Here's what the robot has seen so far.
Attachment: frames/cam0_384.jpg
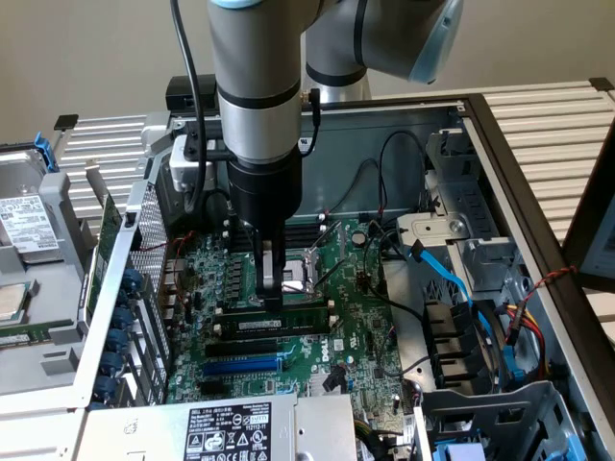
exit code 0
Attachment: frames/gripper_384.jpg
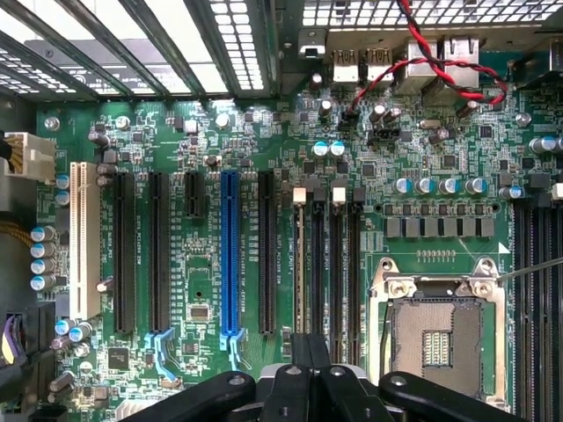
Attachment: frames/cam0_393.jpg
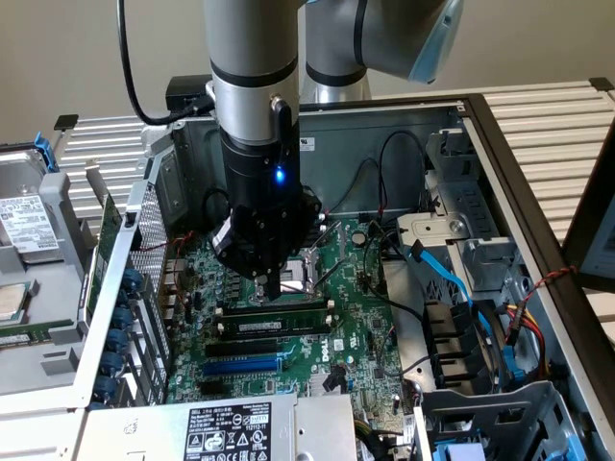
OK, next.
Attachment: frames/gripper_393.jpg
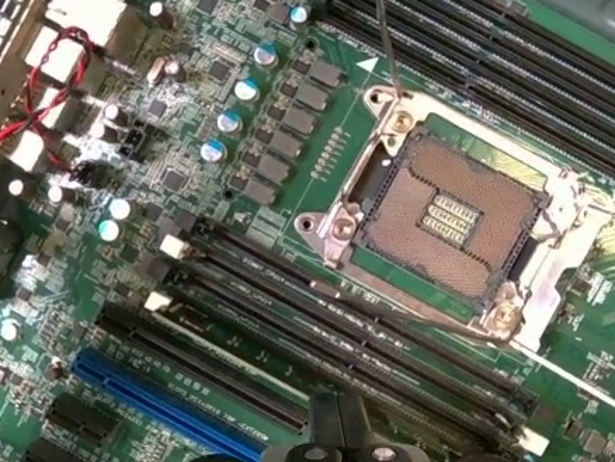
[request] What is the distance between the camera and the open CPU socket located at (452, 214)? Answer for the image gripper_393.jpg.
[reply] Roughly 21.7 centimeters.
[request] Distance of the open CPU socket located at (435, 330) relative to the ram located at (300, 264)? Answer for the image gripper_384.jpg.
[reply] Roughly 8.5 centimeters.
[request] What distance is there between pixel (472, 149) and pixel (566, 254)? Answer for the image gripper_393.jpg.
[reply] Roughly 5.2 centimeters.
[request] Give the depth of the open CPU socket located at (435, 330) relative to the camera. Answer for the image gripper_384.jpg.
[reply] Roughly 19.4 centimeters.
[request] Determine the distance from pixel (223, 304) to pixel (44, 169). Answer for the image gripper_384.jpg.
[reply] Roughly 12.5 centimeters.
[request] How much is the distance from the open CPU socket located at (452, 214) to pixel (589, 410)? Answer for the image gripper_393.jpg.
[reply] Roughly 9.3 centimeters.
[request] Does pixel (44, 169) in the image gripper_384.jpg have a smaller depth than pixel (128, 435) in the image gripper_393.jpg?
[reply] Yes.
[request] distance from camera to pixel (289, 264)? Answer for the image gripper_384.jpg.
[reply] Roughly 19.8 centimeters.
